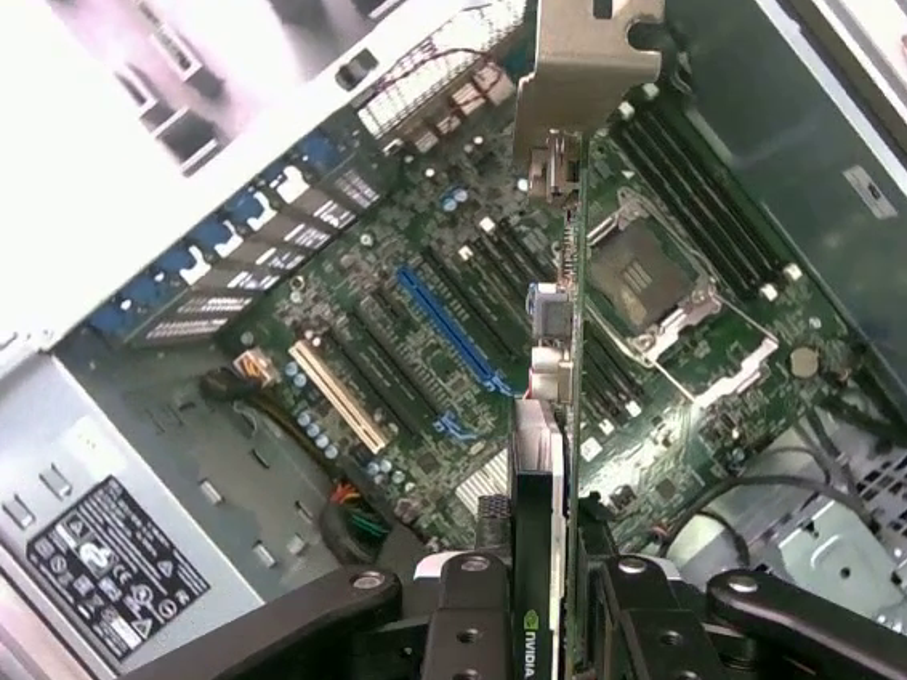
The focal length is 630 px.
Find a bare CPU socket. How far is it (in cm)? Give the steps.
Location: (649, 273)
Edges: (608, 237), (670, 311)
Size in the image = sqrt((670 - 608)^2 + (311 - 237)^2) = 97 px
Actual size ≈ 6.3 cm
Depth = focal length * actual size / size in the image = 630 * 6.3 / 97 = 40.9 cm
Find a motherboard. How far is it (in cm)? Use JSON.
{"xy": [483, 299], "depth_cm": 41.0}
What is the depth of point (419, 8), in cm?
25.8
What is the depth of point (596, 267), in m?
0.411
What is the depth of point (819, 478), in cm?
42.9
